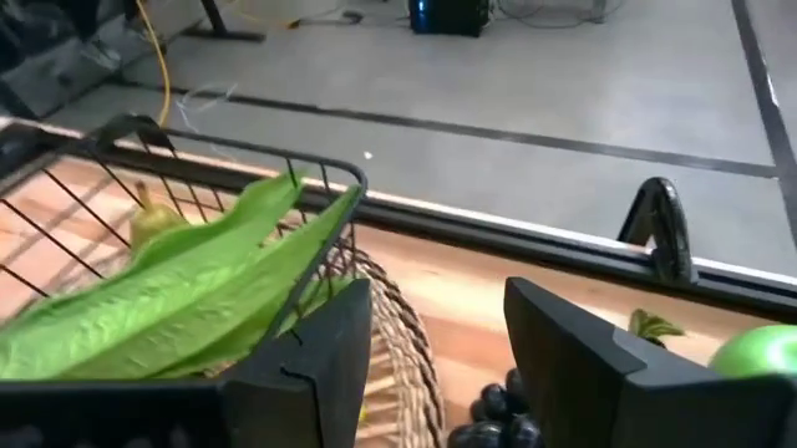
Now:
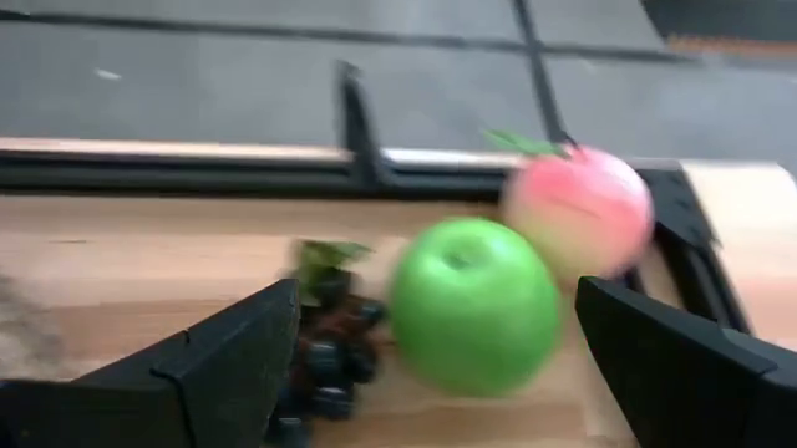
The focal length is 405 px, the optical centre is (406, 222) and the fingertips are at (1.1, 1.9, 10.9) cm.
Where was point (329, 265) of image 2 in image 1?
[650, 336]
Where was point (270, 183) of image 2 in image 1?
[575, 259]
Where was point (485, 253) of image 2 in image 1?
out of view
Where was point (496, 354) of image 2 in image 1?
out of view
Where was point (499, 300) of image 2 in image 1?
out of view
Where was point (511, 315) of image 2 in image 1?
out of view
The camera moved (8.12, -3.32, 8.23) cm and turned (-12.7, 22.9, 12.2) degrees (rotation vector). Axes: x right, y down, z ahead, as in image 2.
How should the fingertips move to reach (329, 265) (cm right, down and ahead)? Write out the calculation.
In image 1: (650, 336)
Lens distortion: small
With the camera's turn undone = (650, 336) rotated by (12.7, -22.9, -12.2) degrees = (468, 204)
Shift in x = 468 - 329 = 139 px
Pixels from centre = 468 - 406 = 62 px
Depth = (focal length * move right - pixels from centre * move ahead) / shift = (405 * 8.12 - 62 * 8.23) / 139 = (3288.6 - 510.26) / 139 = 2778.34 / 139 = 20.0 cm
Right of the camera = (x - centre x) * depth / focal length = (329 - 406) * 20.0 / 405 = -3.8 cm
Down from the camera = (y - centre y) * depth / focal length = (265 - 222) * 20.0 / 405 = 2.1 cm
Offset = (right, down, depth) - fingertips = (-3.8, 2.1, 20.0) - (1.1, 1.9, 10.9) = (-4.9, 0.2, 9.1) cm
Would the fingertips close on that exact spot? no
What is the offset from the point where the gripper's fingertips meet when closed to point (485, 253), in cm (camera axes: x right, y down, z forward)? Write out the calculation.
In image 1: out of view, so can't triangulate
Depth: about 17.6 cm
Right of the camera = (x - centre x) * depth / focal length = (485 - 406) * 17.6 / 405 = 3.4 cm
Down from the camera = (y - centre y) * depth / focal length = (253 - 222) * 17.6 / 405 = 1.3 cm
Offset = (right, down, depth) - fingertips = (3.4, 1.3, 17.6) - (1.1, 1.9, 10.9) = (2.3, -0.6, 6.7) cm
Would the fingertips close on that exact spot? no
